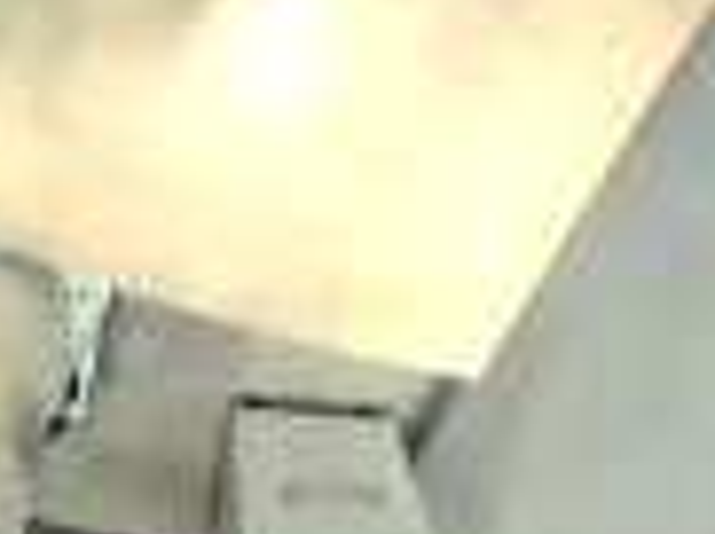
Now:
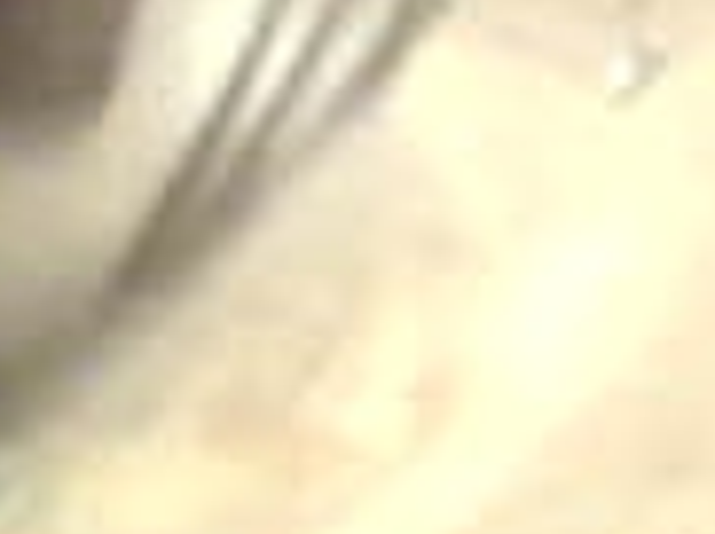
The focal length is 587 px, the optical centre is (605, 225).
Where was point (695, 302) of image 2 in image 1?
out of view
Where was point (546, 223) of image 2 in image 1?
out of view
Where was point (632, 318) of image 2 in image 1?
out of view
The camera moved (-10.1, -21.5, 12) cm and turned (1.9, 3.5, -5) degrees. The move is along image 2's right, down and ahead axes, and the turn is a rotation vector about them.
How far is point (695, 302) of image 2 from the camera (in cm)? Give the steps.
Match in image 1: out of view, so can't triangulate
Estimated depth ≈ 17.0 cm
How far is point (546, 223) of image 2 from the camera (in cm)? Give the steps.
Match in image 1: out of view, so can't triangulate
Estimated depth ≈ 13.0 cm
